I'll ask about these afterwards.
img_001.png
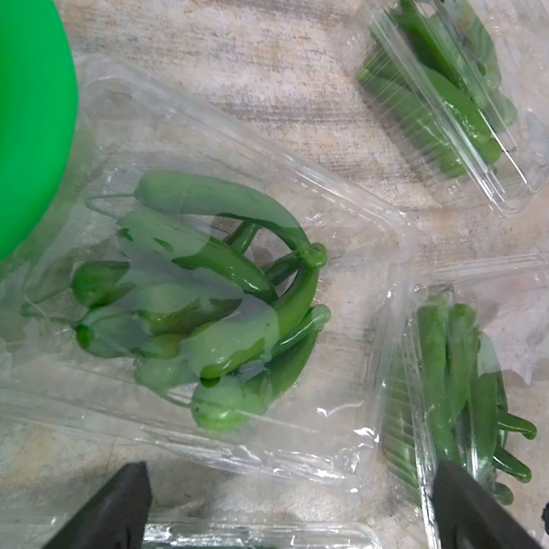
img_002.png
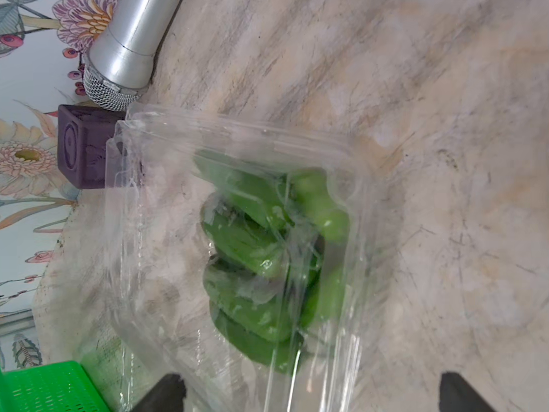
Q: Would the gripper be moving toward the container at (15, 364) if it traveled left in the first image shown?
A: Yes
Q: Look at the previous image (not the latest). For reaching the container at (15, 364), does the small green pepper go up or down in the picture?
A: Down
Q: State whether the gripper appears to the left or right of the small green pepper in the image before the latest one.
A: Right
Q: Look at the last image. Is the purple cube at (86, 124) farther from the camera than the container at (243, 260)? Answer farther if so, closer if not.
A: Farther
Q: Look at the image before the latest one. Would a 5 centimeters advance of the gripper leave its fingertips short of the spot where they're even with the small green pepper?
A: Yes
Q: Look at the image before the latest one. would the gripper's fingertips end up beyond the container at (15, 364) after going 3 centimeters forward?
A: No
